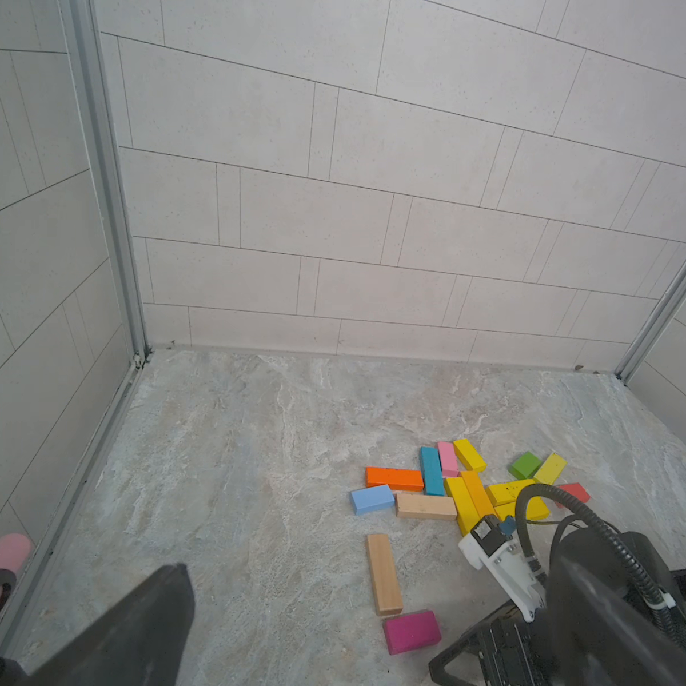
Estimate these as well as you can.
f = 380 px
Input: What direction, left or right, puts the gripper in line with the magenta block at (411,632)?
[a] left [b] right
Output: [b] right
Input: In the wrist image, what vertical offset does the magenta block at (411,632) have from the end effector's pointing axis?
[a] up 0.349 metres [b] down 0.349 metres
Output: [b] down 0.349 metres
Input: how far left-right is the wooden block at (381,561) relative to the hand
Output: Right 0.013 metres
Input: what's the forward distance to the magenta block at (411,632) from the fingertips along the gripper's pointing direction
[a] 0.094 metres [b] 0.186 metres
Output: [b] 0.186 metres
